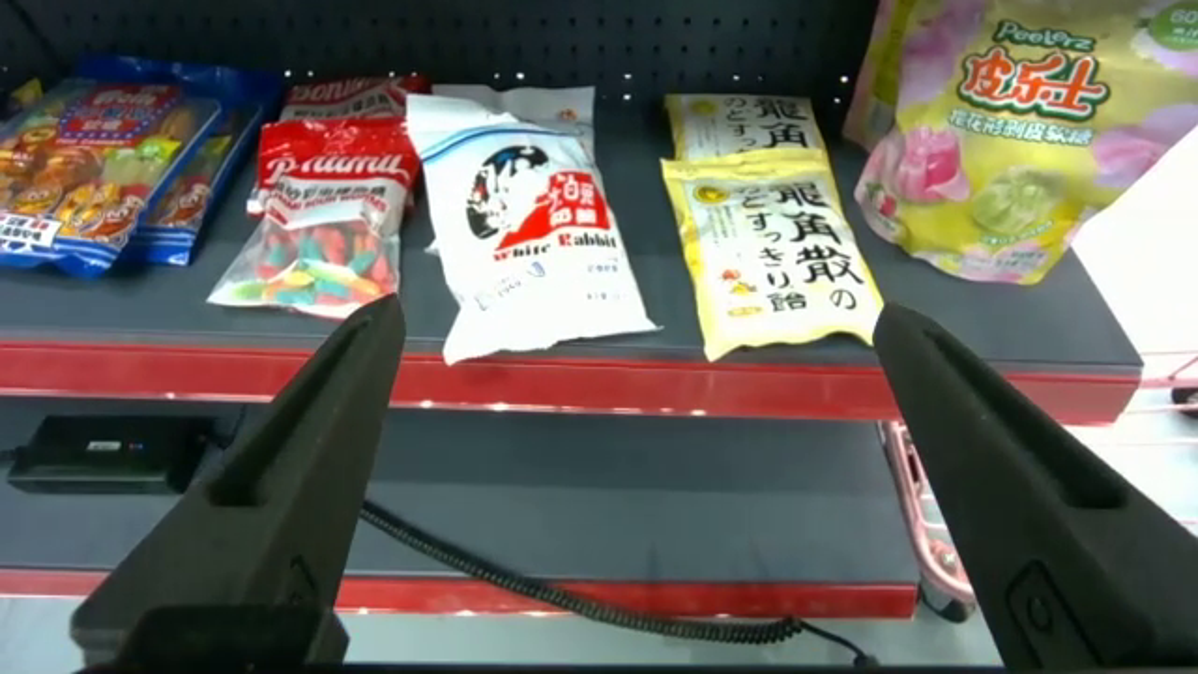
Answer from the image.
Looking at the yellow-green bag at (774, 234), how wide is it?
[1] 3.4 cm
[2] 18.4 cm
[3] 10.5 cm
[4] 6.0 cm
3
What is the true 3D distance from the white bag at (525, 218) to the yellow-green bag at (774, 234)?
[1] 3.4 cm
[2] 1.6 cm
[3] 14.7 cm
[4] 7.1 cm
3
How far back from the lens is the yellow-green bag at (774, 234)?
[1] 36.7 cm
[2] 69.7 cm
[3] 132.1 cm
1
